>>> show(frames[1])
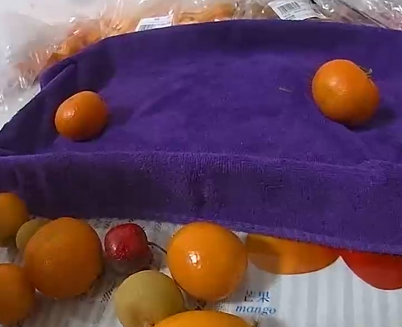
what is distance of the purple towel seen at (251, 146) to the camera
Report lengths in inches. 8.0 inches.
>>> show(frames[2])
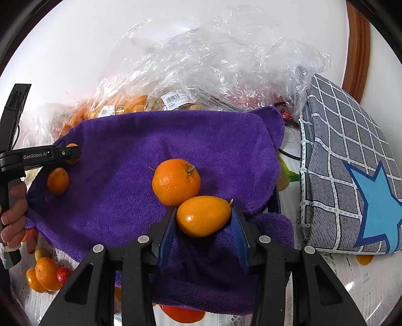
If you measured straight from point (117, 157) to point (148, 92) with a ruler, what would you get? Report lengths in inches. 6.4 inches.
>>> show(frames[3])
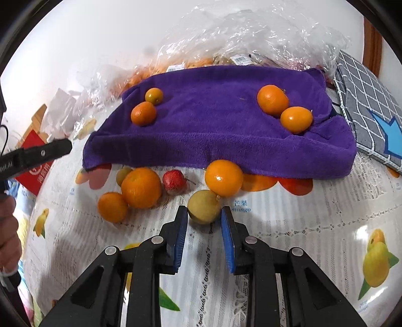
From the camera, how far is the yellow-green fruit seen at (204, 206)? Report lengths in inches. 4.4 inches.
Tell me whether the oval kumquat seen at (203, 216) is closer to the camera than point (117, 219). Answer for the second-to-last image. Yep.
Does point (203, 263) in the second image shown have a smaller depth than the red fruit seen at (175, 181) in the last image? Yep.
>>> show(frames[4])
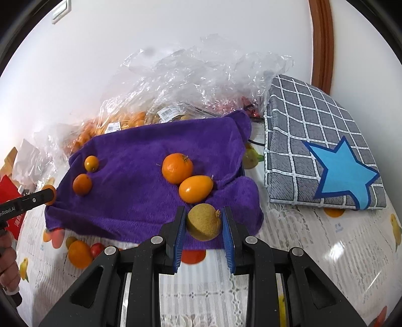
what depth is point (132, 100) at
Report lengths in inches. 13.7 inches.
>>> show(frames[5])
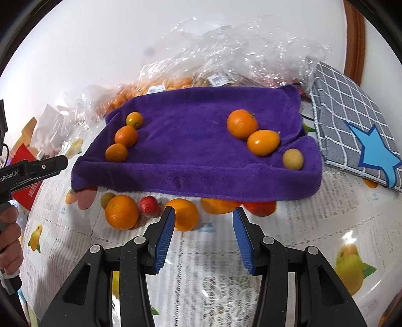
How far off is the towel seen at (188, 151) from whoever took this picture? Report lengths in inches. 8.4 inches.
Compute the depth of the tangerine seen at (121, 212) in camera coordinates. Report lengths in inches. 5.5 inches.
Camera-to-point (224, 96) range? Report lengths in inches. 10.7 inches.
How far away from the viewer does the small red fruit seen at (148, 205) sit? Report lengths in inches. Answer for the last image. 5.9 inches.
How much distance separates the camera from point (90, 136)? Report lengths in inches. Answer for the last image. 12.1 inches.
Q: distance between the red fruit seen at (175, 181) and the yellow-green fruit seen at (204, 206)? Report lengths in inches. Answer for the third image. 1.5 inches.
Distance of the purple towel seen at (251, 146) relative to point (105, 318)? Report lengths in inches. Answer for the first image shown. 5.0 inches.
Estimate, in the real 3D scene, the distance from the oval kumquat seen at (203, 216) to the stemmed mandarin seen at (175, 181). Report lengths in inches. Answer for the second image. 1.4 inches.
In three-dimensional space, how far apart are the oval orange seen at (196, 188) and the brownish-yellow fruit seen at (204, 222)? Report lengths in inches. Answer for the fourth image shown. 3.0 inches.
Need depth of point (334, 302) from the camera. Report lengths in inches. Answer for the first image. 4.9 inches.
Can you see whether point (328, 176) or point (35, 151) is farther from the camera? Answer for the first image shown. Point (35, 151).
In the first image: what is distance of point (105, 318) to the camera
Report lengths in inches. 5.4 inches.
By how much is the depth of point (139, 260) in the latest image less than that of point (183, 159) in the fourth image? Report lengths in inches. 5.5 inches.
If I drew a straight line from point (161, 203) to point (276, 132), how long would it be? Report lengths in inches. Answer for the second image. 6.4 inches.
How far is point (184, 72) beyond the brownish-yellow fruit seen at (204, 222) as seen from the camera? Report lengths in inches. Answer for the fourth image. 7.8 inches.
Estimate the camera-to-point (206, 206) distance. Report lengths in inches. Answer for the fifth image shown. 6.4 inches.
